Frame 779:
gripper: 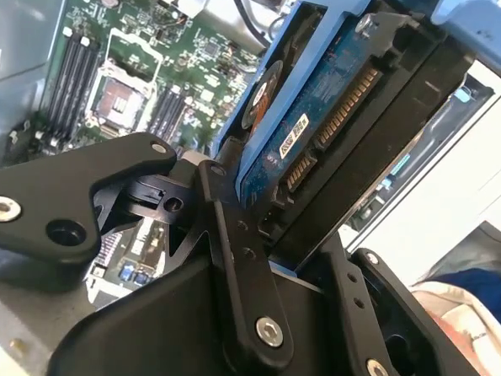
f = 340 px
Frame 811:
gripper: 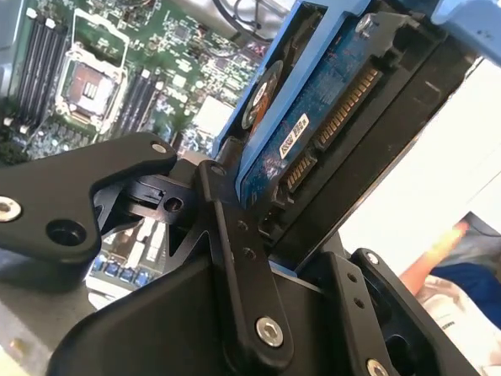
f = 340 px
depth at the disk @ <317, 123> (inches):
3.9
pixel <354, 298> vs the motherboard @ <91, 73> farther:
motherboard @ <91, 73>
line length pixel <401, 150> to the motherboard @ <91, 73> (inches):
17.5
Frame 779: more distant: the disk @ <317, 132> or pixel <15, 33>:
pixel <15, 33>
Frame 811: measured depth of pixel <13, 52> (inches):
15.9
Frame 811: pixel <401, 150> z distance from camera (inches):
3.6
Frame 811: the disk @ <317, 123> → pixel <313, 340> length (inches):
2.3
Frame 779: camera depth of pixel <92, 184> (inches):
3.2
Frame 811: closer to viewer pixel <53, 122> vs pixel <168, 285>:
pixel <168, 285>
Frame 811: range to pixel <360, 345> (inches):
3.0
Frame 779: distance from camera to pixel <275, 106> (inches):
5.0
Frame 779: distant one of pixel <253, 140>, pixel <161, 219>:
pixel <253, 140>
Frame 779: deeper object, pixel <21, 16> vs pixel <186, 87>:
pixel <186, 87>
